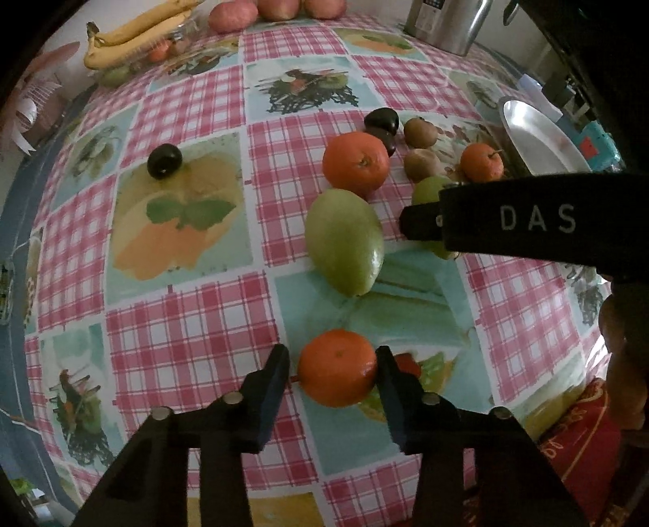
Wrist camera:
The width across the small orange seen at 336,367 works out to 3.5 cm.
From where the picture was taken, the checked tablecloth seen at 175,340 is about 12.3 cm away.
The estimated distance from the small orange seen at 336,367 to the checked tablecloth seen at 175,340 is 9.5 cm.
The range from the camera to the small orange seen at 336,367 is 9.9 cm.
